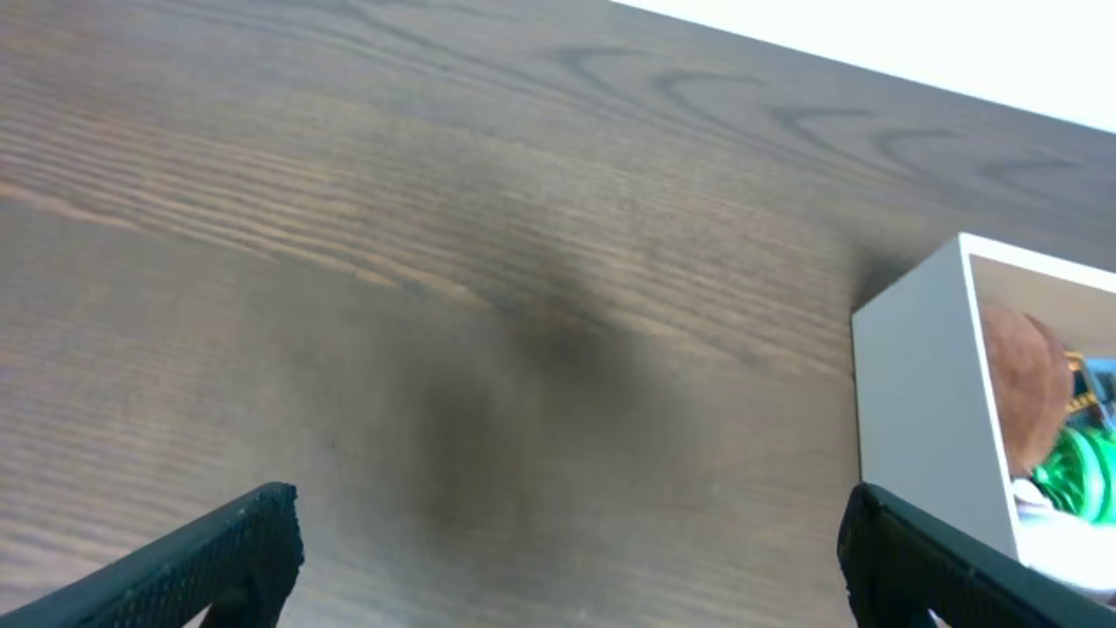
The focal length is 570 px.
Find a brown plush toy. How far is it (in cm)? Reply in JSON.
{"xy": [1029, 365], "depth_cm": 29.5}
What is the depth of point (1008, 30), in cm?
49.7
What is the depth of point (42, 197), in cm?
34.0
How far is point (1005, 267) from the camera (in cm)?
31.9
